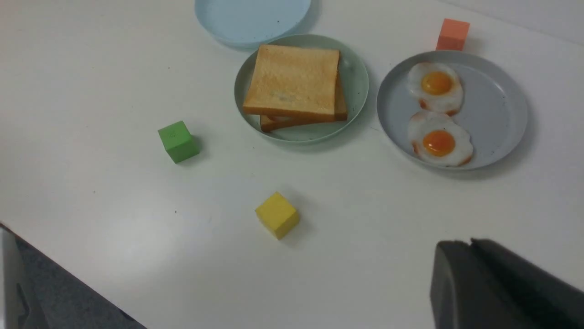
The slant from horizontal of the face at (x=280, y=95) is 4 deg.
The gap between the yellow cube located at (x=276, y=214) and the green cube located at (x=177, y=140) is 13 cm.
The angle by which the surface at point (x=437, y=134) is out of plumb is 79 deg.
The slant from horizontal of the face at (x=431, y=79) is 7 deg.
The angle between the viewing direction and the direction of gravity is 29 deg.
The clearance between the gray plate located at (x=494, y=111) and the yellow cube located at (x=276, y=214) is 16 cm.
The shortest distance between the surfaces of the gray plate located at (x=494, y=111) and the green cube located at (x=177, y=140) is 24 cm.
